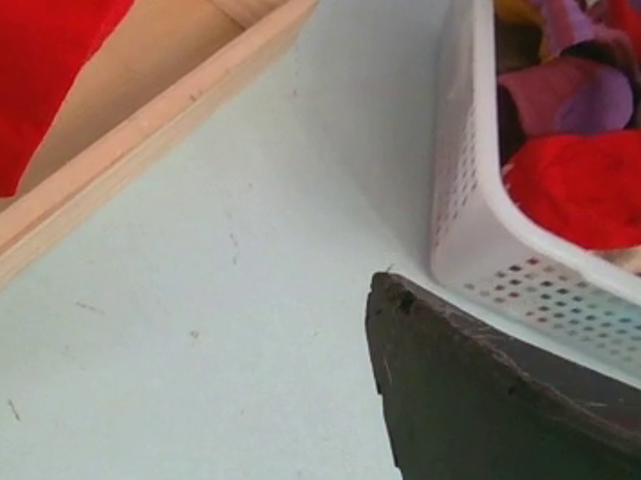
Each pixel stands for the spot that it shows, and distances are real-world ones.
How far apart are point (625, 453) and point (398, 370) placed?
0.200ft

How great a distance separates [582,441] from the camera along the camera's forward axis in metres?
0.085

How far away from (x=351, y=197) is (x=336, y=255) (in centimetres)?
5.0

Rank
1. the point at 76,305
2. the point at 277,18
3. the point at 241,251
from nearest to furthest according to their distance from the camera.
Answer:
1. the point at 76,305
2. the point at 241,251
3. the point at 277,18

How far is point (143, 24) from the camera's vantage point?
502 mm

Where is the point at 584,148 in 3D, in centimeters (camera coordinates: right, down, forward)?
(14.5, -5.3, 48.0)

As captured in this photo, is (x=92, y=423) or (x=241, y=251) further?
(x=241, y=251)

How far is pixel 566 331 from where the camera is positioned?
1.706 ft

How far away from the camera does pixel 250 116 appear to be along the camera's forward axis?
51.5 cm

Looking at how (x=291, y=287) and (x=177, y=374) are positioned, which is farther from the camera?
(x=291, y=287)

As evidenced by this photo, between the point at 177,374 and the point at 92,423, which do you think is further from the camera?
the point at 177,374

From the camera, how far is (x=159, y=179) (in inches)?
17.72

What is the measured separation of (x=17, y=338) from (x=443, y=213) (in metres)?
0.269

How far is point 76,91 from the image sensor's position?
445 mm

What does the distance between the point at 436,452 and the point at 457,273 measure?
1.237ft

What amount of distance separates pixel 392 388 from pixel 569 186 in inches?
13.98

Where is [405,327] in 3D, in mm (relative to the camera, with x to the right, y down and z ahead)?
(13, 14, 135)

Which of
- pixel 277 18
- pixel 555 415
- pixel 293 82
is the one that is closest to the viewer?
pixel 555 415

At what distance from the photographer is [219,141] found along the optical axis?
49.0cm

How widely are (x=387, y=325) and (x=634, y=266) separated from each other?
1.184ft

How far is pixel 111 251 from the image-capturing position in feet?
1.340

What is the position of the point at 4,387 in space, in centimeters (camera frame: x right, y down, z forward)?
(-14.6, 6.9, 34.2)

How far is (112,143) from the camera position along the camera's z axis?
1.243ft
